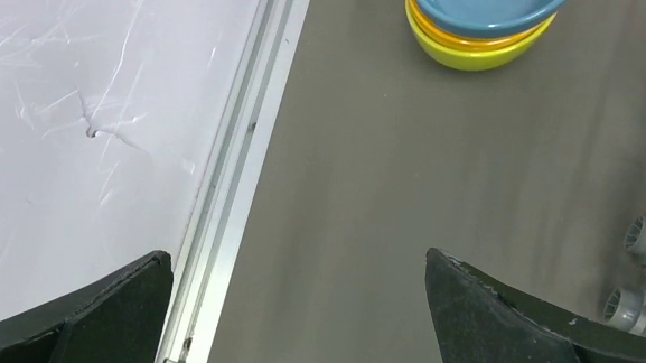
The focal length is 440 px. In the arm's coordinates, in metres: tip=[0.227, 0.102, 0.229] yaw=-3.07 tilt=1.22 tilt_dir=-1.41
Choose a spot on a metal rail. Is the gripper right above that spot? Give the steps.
Metal rail: pixel (249, 146)
Where the gripper would land: (370, 313)
Gap right in the picture ~ -0.112 m
Gap up in the picture ~ 0.166 m
Picture right, in the arm's axes = (cos(yaw), sin(yaw)) = (cos(-3.07), sin(-3.07)) = (-0.997, -0.072)
Picture up, in the arm's axes = (-sin(yaw), cos(yaw)) = (0.072, -0.997)
Move = gap right * picture right + gap up * picture up = -0.112 * (-0.997, -0.072) + 0.166 * (0.072, -0.997) = (0.124, -0.157) m
Target = tip + move = (0.227, 0.102) + (0.124, -0.157) = (0.351, -0.055) m
Length of the move = sqrt(0.124**2 + (-0.157)**2) = 0.200 m
Lined up (within 0.02 m)? 0.200 >= 0.02, so no
